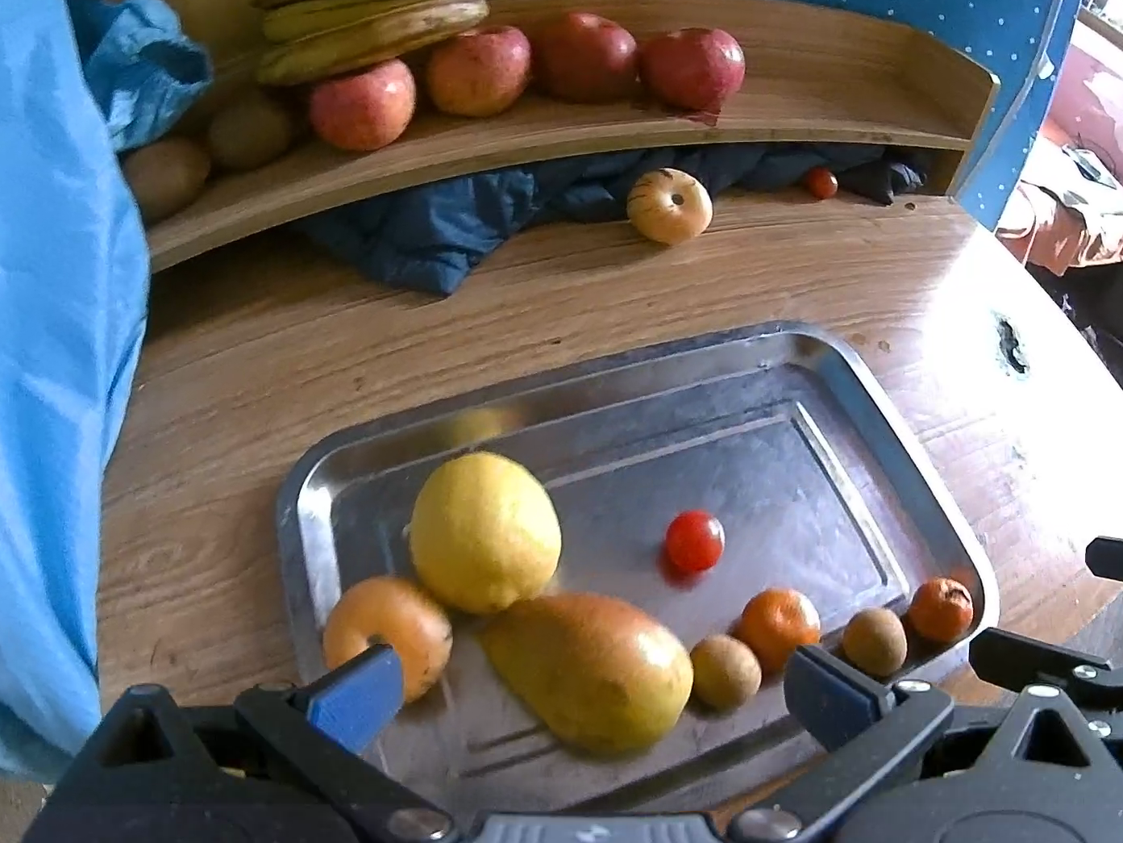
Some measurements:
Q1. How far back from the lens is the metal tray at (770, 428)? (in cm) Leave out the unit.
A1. 29.1

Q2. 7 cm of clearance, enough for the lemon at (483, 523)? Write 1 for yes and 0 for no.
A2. 1

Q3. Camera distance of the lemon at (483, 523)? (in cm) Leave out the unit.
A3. 20.1

